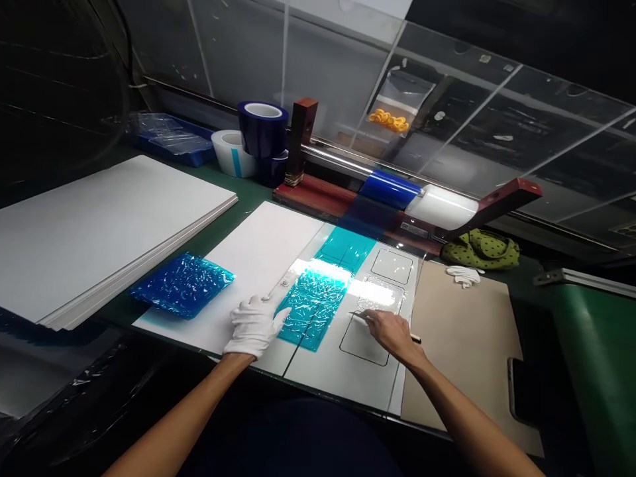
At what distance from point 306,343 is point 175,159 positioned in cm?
78.3

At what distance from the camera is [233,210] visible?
61.8cm

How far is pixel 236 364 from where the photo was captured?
321 mm

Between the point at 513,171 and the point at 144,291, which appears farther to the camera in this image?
the point at 513,171

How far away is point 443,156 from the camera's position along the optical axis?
513 millimetres

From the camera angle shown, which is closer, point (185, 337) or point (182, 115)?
point (185, 337)

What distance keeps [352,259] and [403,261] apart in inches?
6.48

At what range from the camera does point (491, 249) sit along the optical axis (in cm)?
65.8

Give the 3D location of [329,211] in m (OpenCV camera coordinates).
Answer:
(0.035, -0.107, 0.618)

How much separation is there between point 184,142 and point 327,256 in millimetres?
631

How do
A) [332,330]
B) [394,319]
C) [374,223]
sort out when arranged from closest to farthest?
[394,319]
[332,330]
[374,223]

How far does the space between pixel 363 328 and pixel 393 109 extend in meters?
0.667

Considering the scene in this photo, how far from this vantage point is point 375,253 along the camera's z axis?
1.951 feet

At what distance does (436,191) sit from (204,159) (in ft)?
2.389

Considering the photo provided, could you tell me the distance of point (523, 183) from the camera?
1.316 ft

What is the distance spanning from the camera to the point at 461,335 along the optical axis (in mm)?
528

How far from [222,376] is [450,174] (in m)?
0.762

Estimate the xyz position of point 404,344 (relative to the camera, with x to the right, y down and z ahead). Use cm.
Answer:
(15.0, 24.2, 34.7)

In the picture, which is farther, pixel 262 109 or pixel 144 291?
pixel 262 109

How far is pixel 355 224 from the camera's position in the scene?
583 mm

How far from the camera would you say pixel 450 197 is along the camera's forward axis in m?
0.488

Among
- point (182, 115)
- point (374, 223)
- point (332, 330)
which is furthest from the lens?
point (182, 115)

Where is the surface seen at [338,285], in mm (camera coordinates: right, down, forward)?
(53, 161, 530)
